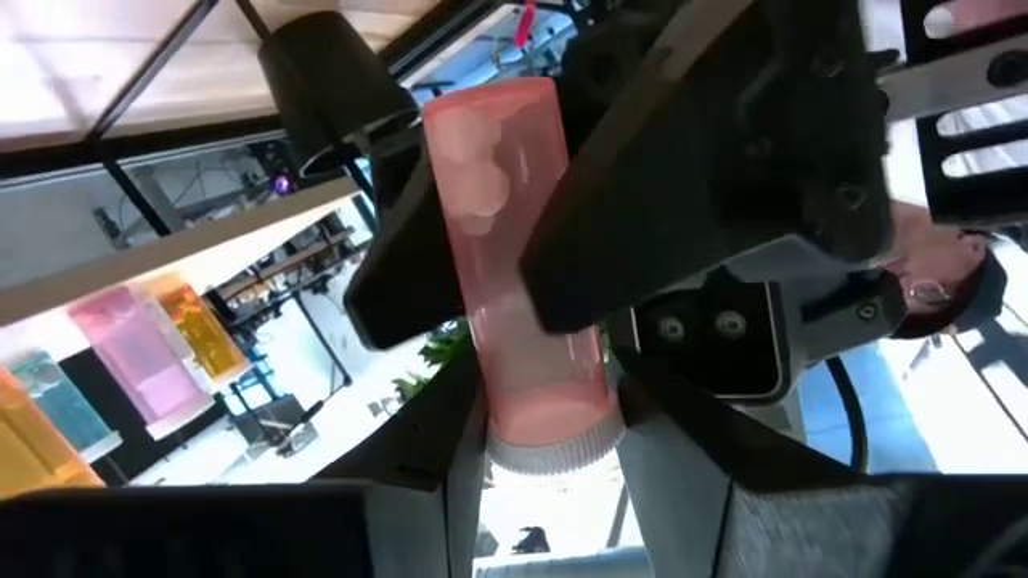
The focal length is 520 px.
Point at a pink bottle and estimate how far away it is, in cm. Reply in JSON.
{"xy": [493, 129], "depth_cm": 7.9}
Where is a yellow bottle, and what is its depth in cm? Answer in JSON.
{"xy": [40, 463], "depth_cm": 16.9}
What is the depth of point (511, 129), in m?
0.079
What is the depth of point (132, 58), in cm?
33.5
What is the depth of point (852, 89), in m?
0.090
